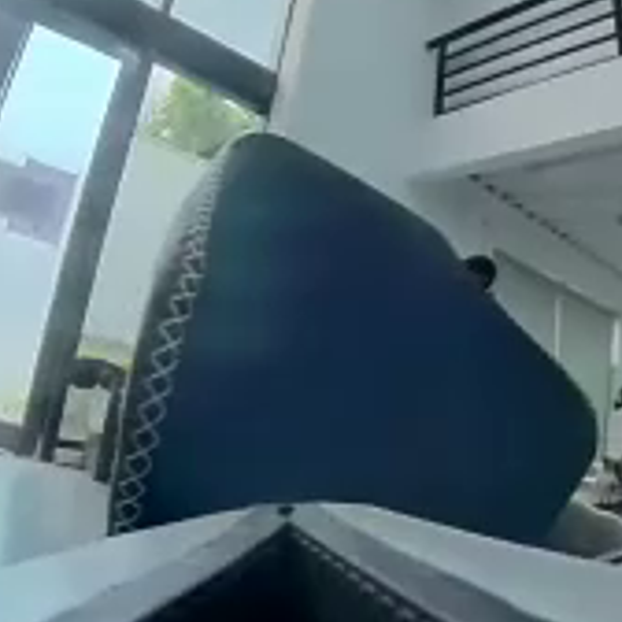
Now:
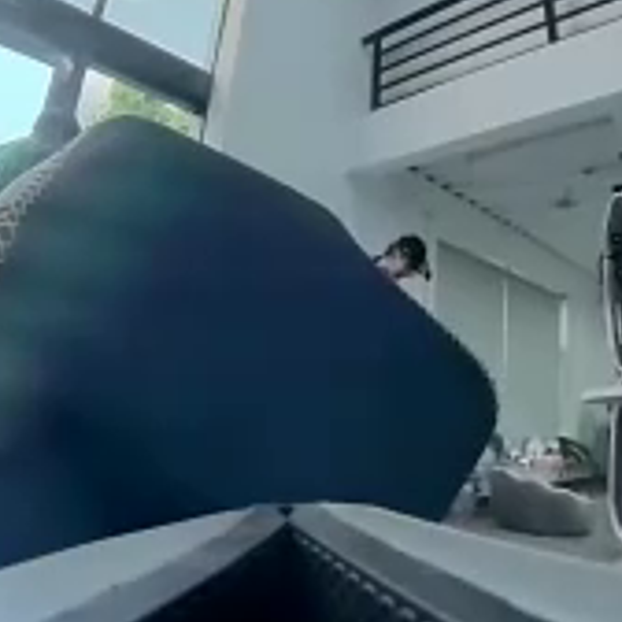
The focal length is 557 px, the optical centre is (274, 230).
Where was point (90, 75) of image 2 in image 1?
[156, 70]
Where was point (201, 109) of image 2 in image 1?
[264, 108]
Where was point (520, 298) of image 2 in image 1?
[573, 313]
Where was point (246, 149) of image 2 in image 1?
[307, 151]
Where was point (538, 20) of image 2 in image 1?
[608, 31]
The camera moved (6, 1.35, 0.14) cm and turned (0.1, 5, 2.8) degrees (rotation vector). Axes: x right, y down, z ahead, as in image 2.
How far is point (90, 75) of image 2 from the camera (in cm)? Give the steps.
Same point in image 1: (156, 70)
Lens distortion: too large to triangulate
Depth by eye ≈ 330.1 cm
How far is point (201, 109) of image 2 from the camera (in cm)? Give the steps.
Same point in image 1: (264, 108)
Lens distortion: small
Corrected for the turn = (264, 108) rotated by (-0.1, -5, -2.8) degrees = (209, 110)
Shift in x = 209 − 201 = 8 px, too small to triangulate
Depth by eye ≈ 372.9 cm
